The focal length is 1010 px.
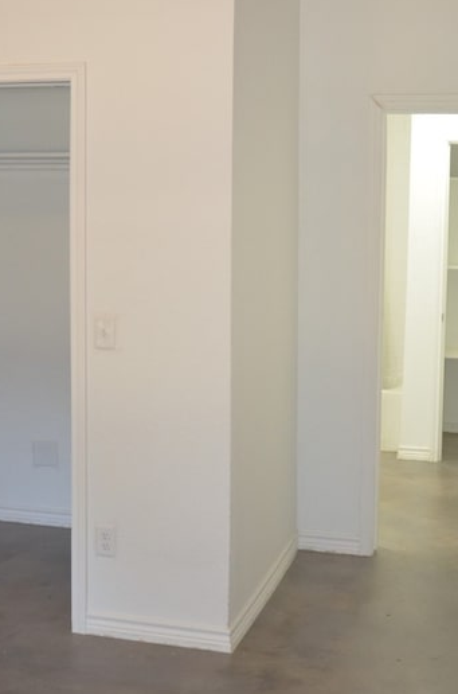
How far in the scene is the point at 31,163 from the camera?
4.74 meters

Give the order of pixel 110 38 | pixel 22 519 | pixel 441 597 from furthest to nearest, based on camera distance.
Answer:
pixel 22 519 → pixel 441 597 → pixel 110 38

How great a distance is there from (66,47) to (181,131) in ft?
1.75

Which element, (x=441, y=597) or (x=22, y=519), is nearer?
(x=441, y=597)

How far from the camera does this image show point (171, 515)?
3.61 meters

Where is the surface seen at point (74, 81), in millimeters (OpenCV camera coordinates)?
(-548, -940, 3505)

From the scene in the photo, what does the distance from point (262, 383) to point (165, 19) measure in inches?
56.8

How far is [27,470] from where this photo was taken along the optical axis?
500 cm

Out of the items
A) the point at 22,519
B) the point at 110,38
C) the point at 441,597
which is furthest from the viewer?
the point at 22,519

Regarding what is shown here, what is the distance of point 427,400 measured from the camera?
6281mm

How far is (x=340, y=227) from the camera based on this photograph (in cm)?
454

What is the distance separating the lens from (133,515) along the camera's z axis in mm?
3654

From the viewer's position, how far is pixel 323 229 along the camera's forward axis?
4.56m

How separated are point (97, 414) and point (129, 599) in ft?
2.22

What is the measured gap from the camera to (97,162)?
3522 mm

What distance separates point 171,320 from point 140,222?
361mm

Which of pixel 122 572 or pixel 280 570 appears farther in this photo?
pixel 280 570

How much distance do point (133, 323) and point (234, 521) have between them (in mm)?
786

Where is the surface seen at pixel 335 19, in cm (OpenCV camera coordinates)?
(48, -147, 444)

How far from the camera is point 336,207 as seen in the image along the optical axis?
179 inches

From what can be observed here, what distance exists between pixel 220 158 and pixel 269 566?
175 cm

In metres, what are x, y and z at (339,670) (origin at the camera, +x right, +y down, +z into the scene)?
(0.38, 1.10, 3.53)

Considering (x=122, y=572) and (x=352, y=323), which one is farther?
(x=352, y=323)
